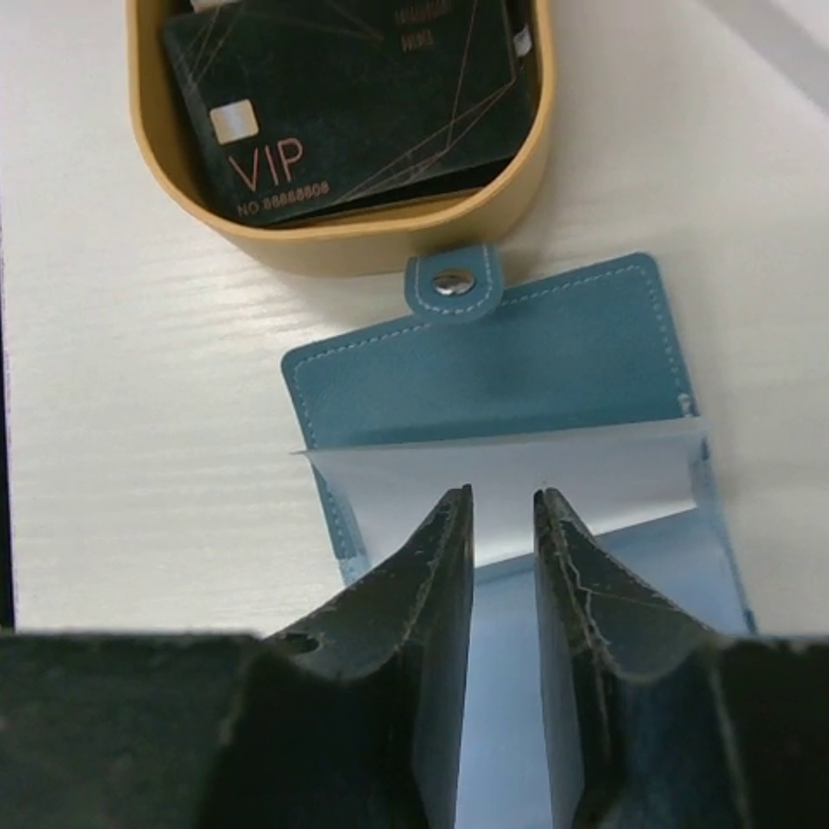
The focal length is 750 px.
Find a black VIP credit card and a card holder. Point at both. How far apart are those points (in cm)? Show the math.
Black VIP credit card: at (358, 99), depth ~ 19.2 cm
Card holder: at (515, 392), depth ~ 19.9 cm
Offset across the image ~ 8.6 cm
Depth offset = 19.9 - 19.2 = 0.7 cm
Total distance = sqrt(offset across the image**2 + depth offset**2) = sqrt(8.6**2 + 0.7**2) = 8.6 cm
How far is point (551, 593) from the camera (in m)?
0.092
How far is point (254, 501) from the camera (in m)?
0.210
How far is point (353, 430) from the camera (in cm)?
20.0
